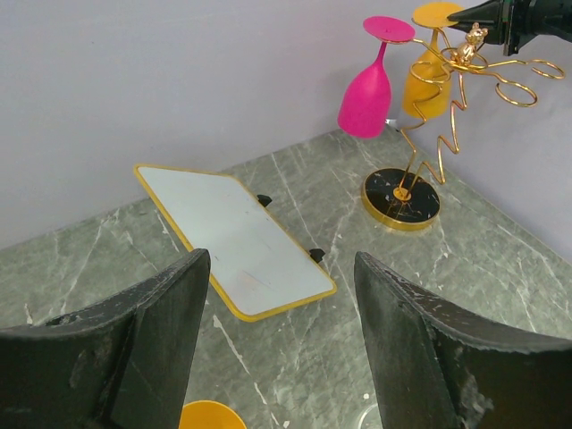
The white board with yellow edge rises 5.3 in from the table.
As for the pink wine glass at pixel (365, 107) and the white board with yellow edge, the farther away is the pink wine glass.
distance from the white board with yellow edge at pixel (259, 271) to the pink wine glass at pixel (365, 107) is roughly 12.4 in
